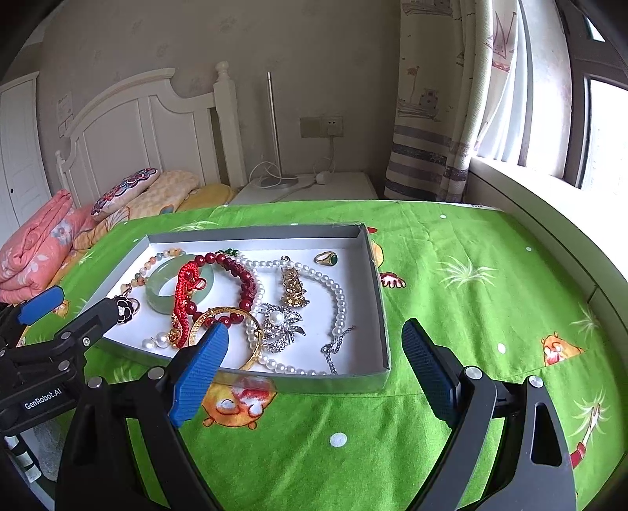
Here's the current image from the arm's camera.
depth of the spot at pixel <410, 396> = 132 mm
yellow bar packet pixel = no yellow bar packet in this image
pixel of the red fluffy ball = not in the image
the green stone at <326, 258> distance to camera = 253 mm
the shallow grey tray at <378, 298> distance from viewpoint = 168 mm
green cartoon-print cloth in view = yes
